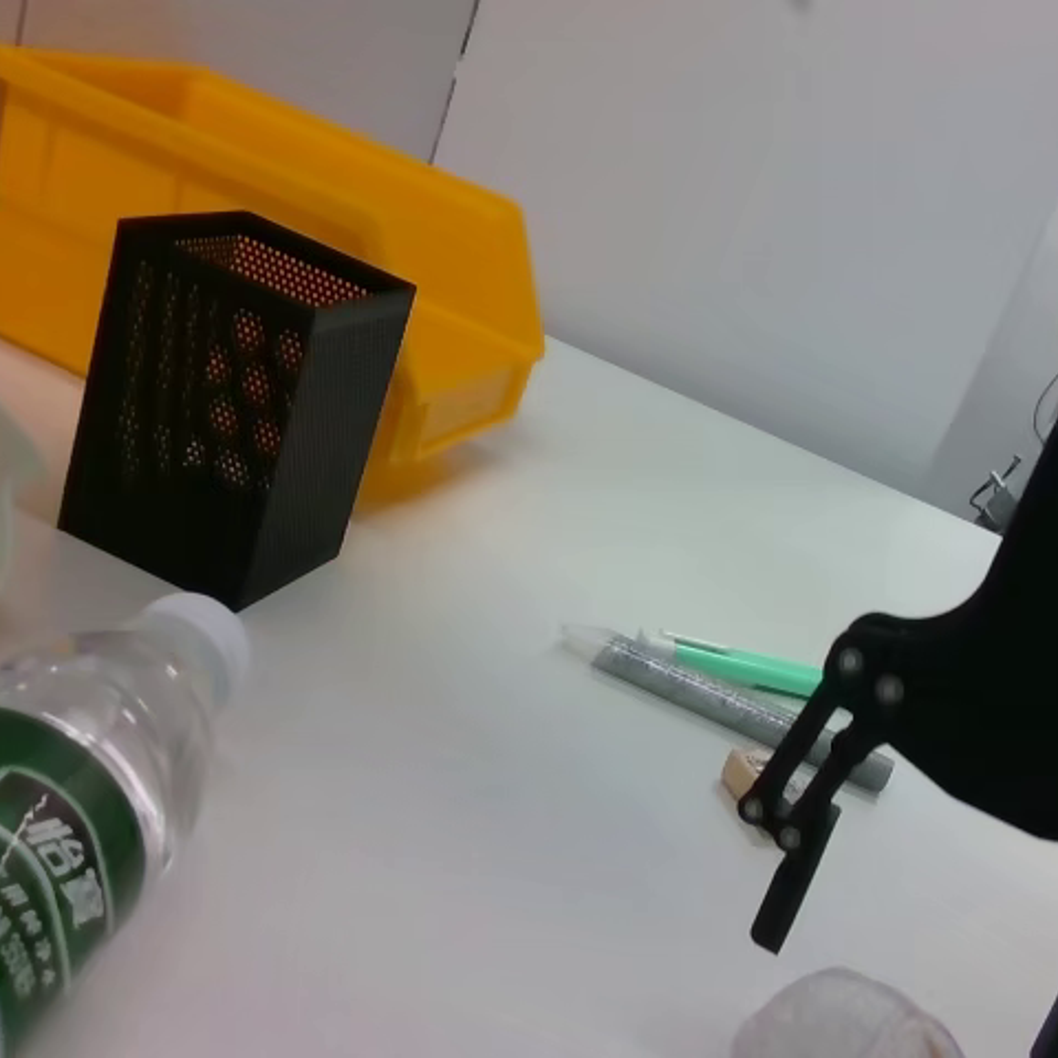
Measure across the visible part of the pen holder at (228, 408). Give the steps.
Actual size ~ 9.6 cm
Edges: (89, 367), (368, 449)
Size in pixels = sqrt((368 - 89)**2 + (449 - 367)**2) = 291 px
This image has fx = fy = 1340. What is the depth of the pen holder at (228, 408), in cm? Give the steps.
Distance = focal length * actual size / size in pixels = 1340 * 9.6 / 291 = 44.2 cm
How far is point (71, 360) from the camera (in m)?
0.580
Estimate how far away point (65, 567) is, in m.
0.439
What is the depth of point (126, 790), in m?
0.268
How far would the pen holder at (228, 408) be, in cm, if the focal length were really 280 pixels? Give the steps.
Distance = focal length * actual size / size in pixels = 280 * 9.6 / 291 = 9.2 cm
